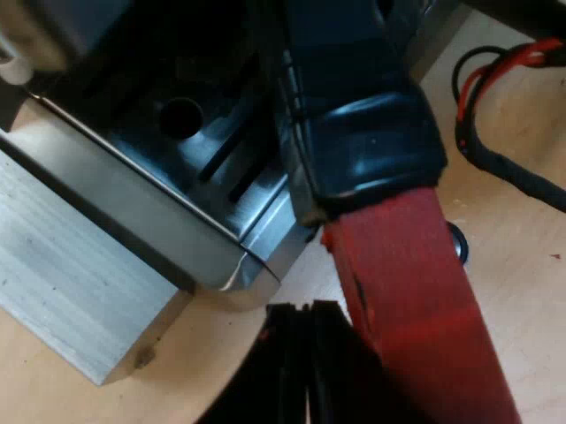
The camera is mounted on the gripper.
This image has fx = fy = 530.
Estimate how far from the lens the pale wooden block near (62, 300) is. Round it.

23 centimeters

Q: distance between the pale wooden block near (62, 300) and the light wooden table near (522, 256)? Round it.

23 centimeters

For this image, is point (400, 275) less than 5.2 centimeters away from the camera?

no

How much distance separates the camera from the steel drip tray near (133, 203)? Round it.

23 centimeters

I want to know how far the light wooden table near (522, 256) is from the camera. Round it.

29 centimeters

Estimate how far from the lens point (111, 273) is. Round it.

23 centimeters

